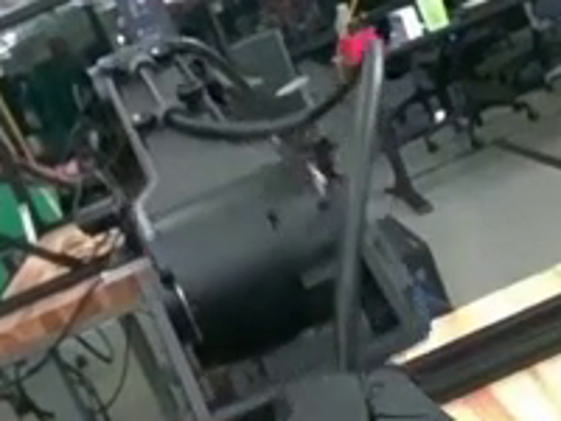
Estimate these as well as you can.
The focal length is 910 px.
**Question:** Find the depth of point (399, 343).
**Answer:** Its depth is about 0.9 ft.

**Question:** Given point (293, 338) and point (65, 23), return the one farther from the camera.
**Answer:** Point (65, 23).

**Question:** Which one's nearer, point (164, 122) or point (54, 29)?
**Answer:** That's point (164, 122).

